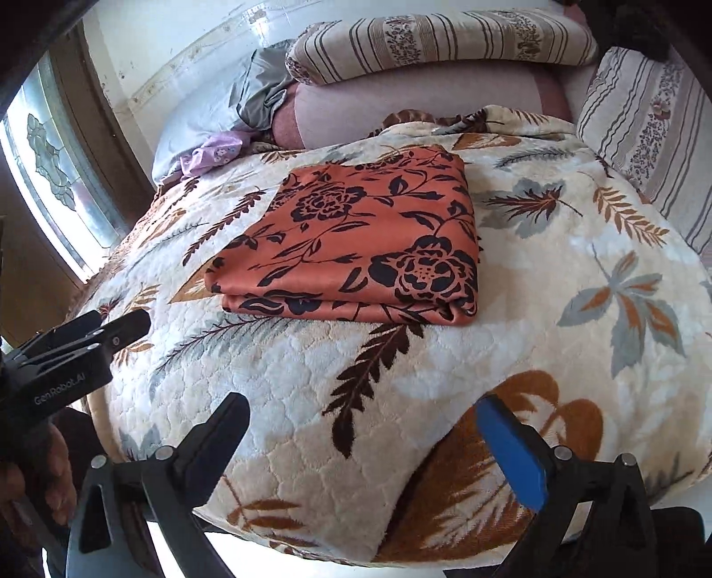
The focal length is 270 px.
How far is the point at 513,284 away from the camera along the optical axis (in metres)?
0.211

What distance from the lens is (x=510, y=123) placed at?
1.389 feet

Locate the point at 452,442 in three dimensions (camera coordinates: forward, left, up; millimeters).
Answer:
(150, -56, -80)

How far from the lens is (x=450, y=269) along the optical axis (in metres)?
0.181

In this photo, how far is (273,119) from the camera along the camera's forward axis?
59.7 centimetres

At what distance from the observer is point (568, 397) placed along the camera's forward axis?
14.2 cm

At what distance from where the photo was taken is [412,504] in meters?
0.135

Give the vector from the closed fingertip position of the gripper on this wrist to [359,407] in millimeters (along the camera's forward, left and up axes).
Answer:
(46, 3, -27)

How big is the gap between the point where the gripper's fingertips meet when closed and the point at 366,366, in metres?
0.064

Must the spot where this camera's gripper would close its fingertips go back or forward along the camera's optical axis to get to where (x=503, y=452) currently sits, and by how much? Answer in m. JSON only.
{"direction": "back", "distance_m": 0.049}

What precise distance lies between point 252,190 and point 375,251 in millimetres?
415

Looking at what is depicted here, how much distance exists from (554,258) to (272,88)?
2.689 feet

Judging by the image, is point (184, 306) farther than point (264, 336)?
Yes

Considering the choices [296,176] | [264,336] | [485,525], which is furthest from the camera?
[296,176]

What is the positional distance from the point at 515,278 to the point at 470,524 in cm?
19.8

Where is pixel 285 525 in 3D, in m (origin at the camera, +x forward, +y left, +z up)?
(0.143, 0.053, -0.148)

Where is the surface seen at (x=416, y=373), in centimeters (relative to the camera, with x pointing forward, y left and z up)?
(18.2, -3.7, -4.2)

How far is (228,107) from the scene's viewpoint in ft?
1.835

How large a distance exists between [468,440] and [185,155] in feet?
3.187

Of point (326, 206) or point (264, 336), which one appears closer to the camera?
point (264, 336)

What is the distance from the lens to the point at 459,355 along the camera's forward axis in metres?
0.184

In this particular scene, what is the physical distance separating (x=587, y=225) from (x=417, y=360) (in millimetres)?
276

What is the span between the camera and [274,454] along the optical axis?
0.553ft

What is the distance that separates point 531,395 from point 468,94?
650 millimetres

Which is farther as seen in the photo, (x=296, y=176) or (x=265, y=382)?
(x=296, y=176)

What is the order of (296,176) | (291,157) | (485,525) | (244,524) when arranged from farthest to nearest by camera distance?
1. (291,157)
2. (296,176)
3. (244,524)
4. (485,525)

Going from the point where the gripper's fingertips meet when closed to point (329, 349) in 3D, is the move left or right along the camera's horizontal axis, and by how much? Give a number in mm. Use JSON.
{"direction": "left", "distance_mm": 26}
